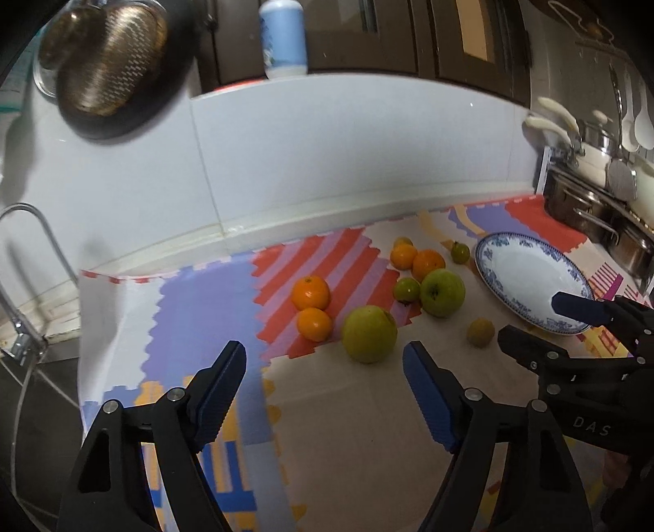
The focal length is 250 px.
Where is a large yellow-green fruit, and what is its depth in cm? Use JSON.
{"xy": [368, 333], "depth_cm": 19.6}
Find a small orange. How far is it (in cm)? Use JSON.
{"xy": [314, 324], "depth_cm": 22.9}
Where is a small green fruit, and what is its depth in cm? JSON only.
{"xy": [407, 289], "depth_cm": 25.5}
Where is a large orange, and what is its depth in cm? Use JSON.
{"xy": [428, 261], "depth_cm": 26.9}
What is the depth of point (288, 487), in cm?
13.4
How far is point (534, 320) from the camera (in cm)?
20.4
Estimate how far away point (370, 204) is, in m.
0.374
